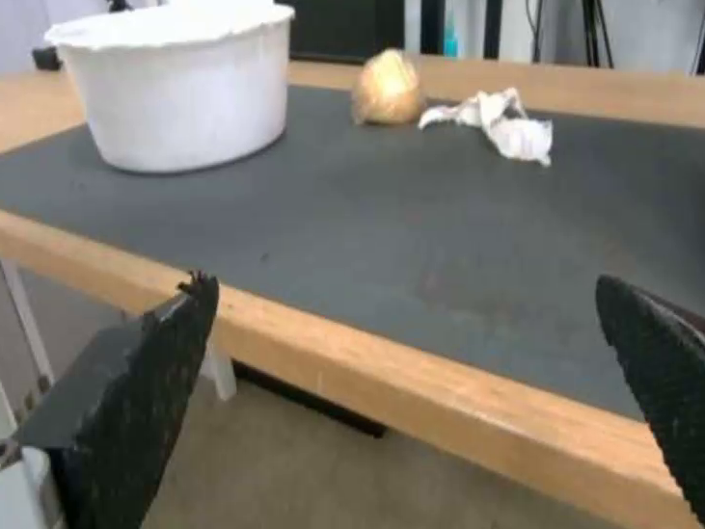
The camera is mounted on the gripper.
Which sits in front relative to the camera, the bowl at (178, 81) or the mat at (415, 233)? The mat
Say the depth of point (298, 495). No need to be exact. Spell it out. One hundred twelve centimetres
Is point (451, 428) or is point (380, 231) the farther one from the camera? Point (380, 231)
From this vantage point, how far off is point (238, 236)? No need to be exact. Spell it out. Thirty-five centimetres
